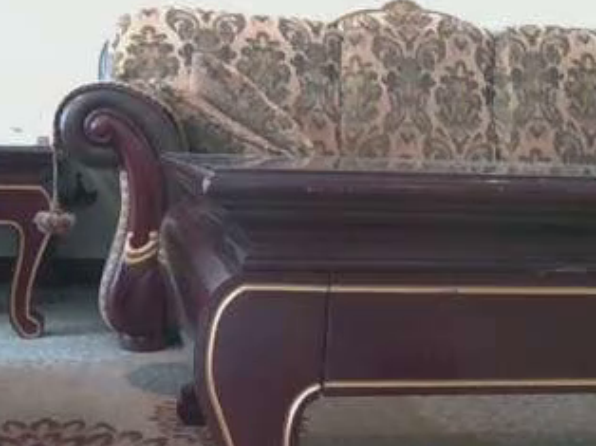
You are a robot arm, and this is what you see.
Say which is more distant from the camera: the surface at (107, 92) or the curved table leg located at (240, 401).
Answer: the surface at (107, 92)
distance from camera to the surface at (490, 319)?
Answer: 28.7 inches
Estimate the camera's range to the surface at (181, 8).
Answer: 97.3 inches
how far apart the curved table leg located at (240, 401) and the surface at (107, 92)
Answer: 51.0 inches
